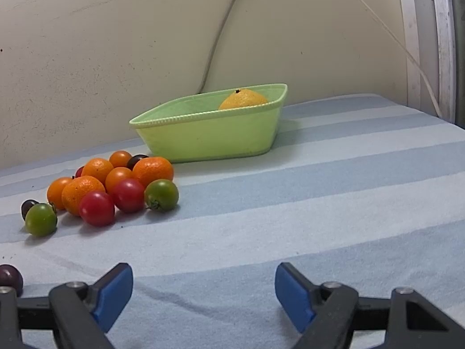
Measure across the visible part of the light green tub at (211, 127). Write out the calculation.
Real size ~ 15.0 cm
Opposite edges: (136, 132), (280, 118)
Size in the image = sqrt((280 - 136)**2 + (132 - 118)**2) = 145 px
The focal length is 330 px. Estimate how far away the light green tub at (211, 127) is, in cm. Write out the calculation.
Depth = focal length * real size / size in the image = 330 * 15.0 / 145 = 34.1 cm
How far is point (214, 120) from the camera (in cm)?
31.1
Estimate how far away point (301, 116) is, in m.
0.432
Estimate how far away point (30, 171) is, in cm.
47.9
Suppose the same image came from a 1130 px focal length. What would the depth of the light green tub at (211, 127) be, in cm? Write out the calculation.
Depth = focal length * real size / size in the image = 1130 * 15.0 / 145 = 116.9 cm
